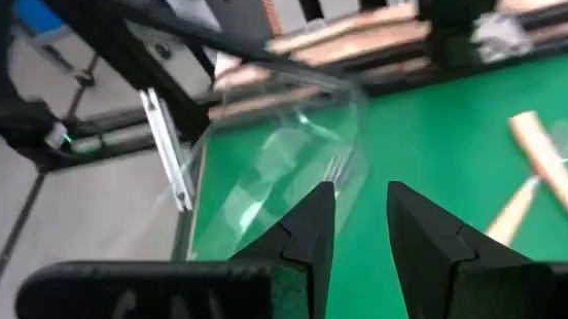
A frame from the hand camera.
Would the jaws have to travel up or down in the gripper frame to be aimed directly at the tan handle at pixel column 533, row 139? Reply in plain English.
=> It's down.
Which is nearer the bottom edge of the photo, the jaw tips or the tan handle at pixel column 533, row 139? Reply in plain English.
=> The jaw tips are closer to the bottom edge than the tan handle at pixel column 533, row 139.
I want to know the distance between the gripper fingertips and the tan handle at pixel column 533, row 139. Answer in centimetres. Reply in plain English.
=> Looks like 31.6 centimetres.
